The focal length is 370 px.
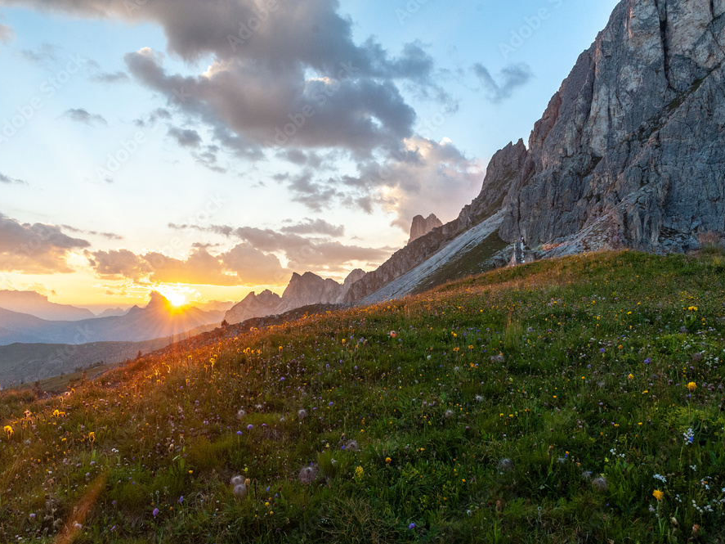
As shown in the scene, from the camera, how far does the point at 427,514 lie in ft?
14.7

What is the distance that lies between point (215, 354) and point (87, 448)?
3.48m

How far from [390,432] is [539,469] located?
219 centimetres

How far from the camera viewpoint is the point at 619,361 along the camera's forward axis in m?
7.43

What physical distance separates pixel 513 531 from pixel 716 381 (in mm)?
4989

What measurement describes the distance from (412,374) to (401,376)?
0.25 metres

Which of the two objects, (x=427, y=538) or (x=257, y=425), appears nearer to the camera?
(x=427, y=538)

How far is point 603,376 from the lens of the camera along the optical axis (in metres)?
6.86

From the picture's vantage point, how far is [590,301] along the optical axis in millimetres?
12593

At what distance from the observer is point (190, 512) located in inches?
182

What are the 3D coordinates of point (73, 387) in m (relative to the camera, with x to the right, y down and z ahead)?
(-7.67, 3.08, 9.71)

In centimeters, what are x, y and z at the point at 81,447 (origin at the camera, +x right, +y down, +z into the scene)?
(-464, 291, 602)

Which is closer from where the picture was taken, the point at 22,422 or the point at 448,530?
the point at 448,530

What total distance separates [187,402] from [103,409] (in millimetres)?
1719

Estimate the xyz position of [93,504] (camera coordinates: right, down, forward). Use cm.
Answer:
(-351, 304, 477)

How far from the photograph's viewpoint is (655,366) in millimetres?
6952

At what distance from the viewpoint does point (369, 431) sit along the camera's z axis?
20.0 ft

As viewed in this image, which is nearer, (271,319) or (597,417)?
(597,417)

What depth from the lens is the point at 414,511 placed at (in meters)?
4.55

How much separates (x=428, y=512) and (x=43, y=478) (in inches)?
215

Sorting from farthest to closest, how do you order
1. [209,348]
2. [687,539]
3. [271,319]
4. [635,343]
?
1. [271,319]
2. [209,348]
3. [635,343]
4. [687,539]

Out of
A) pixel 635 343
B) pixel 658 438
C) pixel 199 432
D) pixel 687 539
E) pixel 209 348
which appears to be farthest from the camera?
pixel 209 348

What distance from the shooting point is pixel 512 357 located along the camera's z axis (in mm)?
8291
